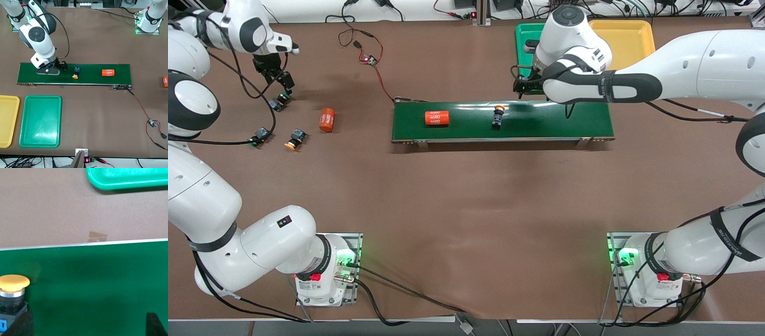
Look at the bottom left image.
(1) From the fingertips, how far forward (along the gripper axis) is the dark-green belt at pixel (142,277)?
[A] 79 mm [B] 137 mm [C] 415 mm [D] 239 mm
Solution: A
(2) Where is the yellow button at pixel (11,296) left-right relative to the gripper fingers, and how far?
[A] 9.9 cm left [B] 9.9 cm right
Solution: A
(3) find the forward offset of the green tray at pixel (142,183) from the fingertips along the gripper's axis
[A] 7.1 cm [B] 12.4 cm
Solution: B
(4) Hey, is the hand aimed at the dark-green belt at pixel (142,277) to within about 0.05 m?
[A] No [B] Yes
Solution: A
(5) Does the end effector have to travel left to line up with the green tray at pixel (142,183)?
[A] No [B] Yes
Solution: A
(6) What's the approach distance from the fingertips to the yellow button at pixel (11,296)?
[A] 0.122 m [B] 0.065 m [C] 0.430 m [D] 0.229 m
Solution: B
